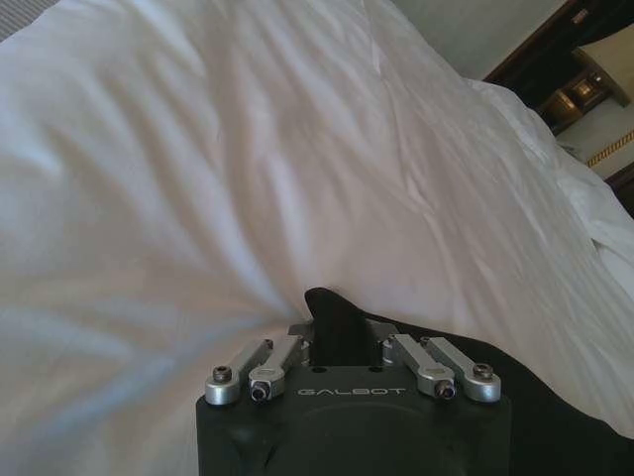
larger camera distance the spot at pixel (75, 272) or the spot at pixel (163, 245) - the spot at pixel (163, 245)
distance the spot at pixel (75, 272) to the spot at pixel (163, 245) - 3.8 centimeters
the spot at pixel (107, 74) depth - 20.5 centimeters
